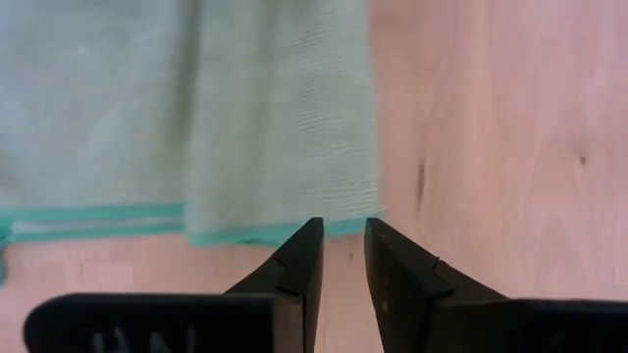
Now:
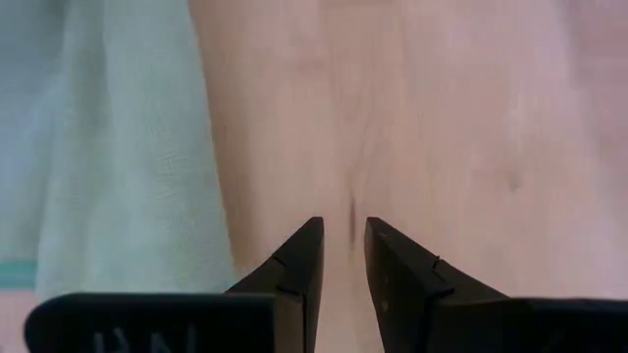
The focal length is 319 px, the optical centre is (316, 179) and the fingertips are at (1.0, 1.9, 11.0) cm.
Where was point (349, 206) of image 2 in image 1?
[419, 165]
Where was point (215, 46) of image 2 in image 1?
out of view
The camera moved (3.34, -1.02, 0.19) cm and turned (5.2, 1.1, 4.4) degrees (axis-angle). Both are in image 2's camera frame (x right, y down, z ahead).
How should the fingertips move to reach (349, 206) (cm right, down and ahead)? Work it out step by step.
In image 1: (419, 165)
Lens distortion: small
With the camera's turn undone = (419, 165) rotated by (-5.2, -1.1, -4.4) degrees = (412, 186)
Disparity in x = 412 - 349 = 63 px
Pixels from centre = 412 - 316 = 96 px
Depth = (focal length × move right - pixels from centre × move ahead) / disparity = (319 × 3.34 - 96 × 0.19) / 63 = (1065.46 - 18.24) / 63 = 1047.22 / 63 = 16.6 cm
Right of the camera = (x - centre x) × depth / focal length = (349 - 316) × 16.6 / 319 = 1.7 cm
Down from the camera = (y - centre y) × depth / focal length = (206 - 179) × 16.6 / 319 = 1.4 cm
From the fingertips = (right, down, depth) - fingertips = (1.7, 1.4, 16.6) - (1.0, 1.9, 11.0) = (0.7, -0.5, 5.6) cm
Between the fingers? no
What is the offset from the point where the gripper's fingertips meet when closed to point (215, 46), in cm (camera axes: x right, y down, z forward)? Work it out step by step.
In image 1: out of view, so can't triangulate
Depth ≈ 17.9 cm
Right of the camera = (x - centre x) × depth / focal length = (215 - 316) × 17.9 / 319 = -5.7 cm
Down from the camera = (y - centre y) × depth / focal length = (46 - 179) × 17.9 / 319 = -7.5 cm
From the fingertips = (right, down, depth) - fingertips = (-5.7, -7.5, 17.9) - (1.0, 1.9, 11.0) = (-6.7, -9.4, 6.9) cm
Between the fingers? no
